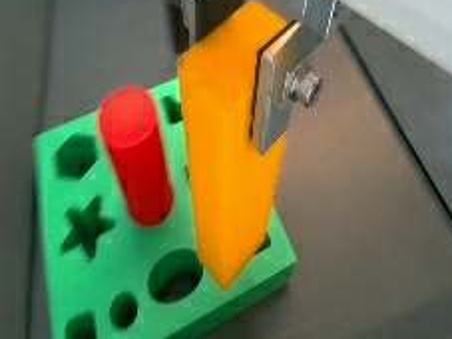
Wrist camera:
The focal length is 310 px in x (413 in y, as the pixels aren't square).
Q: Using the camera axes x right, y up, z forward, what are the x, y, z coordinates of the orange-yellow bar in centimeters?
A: 0.8, -0.8, 15.9
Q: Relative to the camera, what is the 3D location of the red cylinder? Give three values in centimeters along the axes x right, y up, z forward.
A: -7.2, 2.9, 25.4
